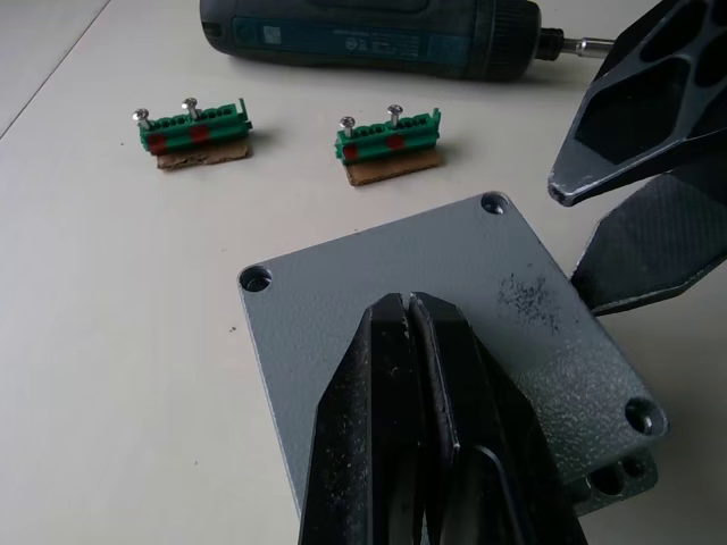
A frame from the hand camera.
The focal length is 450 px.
What is the distance between the camera and the spot at <361, 269> in inches?

4.6

Could you check if the lid at <454, 284> is closer to the camera than 10 inches?

yes

Which is nearer to us in this shot, the spot at <482, 313> or the spot at <26, 40>?

spot at <482, 313>

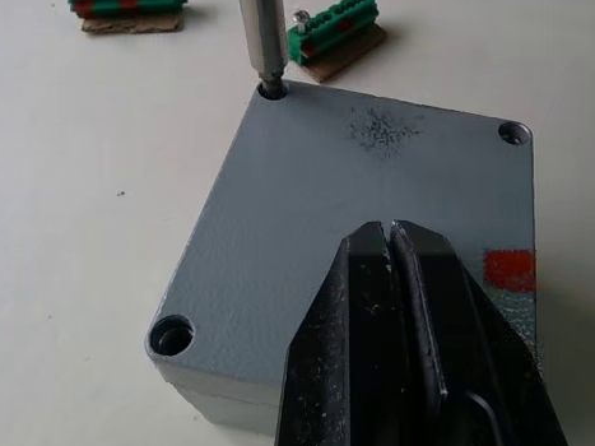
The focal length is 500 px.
What is the distance between the camera and the spot at <97, 404> in inches?

5.8

Could you check if the lid at <354, 180> is closer to the camera than 9.8 inches?

yes

Which is nearer to us in this shot, the spot at <126, 244> or the spot at <405, 177>?

spot at <405, 177>

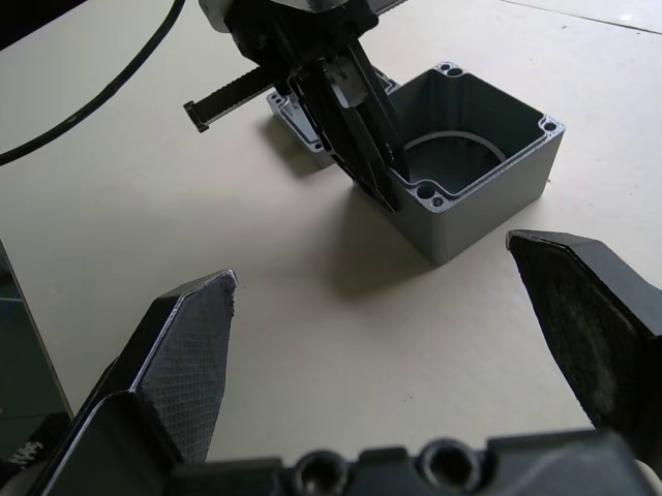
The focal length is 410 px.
What is the distance between the camera and the spot at <497, 454> in inches?

1.9

Could you check if the spot at <219, 235> is closer to the camera than 18 inches?

yes

Which is nearer to us in this shot, the spot at <624, 130> or the spot at <363, 373>?

spot at <363, 373>

